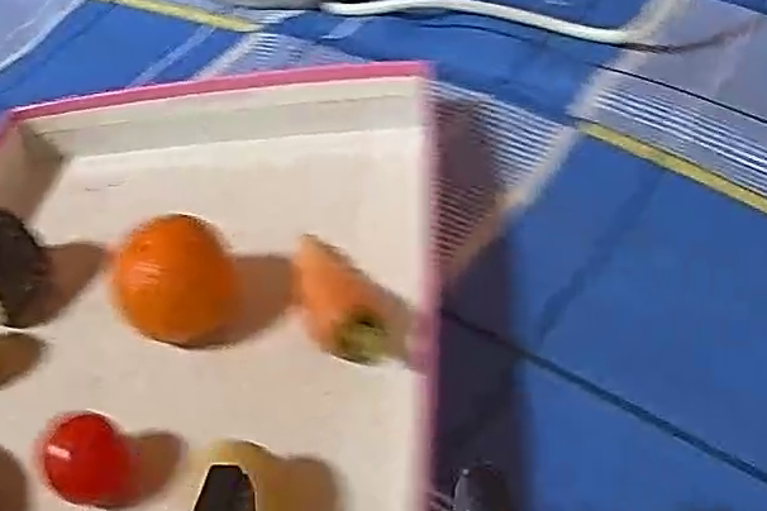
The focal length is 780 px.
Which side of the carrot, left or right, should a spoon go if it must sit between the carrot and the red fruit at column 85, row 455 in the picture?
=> left
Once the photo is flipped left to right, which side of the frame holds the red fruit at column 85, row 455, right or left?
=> right
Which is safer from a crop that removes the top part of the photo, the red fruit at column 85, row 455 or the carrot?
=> the red fruit
